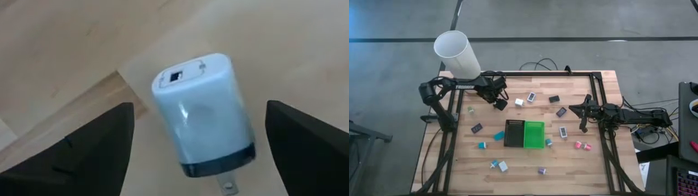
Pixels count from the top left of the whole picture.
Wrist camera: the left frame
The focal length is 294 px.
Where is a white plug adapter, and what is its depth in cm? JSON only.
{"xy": [205, 115], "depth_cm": 9.4}
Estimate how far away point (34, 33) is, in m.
0.112
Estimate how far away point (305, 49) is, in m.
0.118
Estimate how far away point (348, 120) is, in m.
0.128
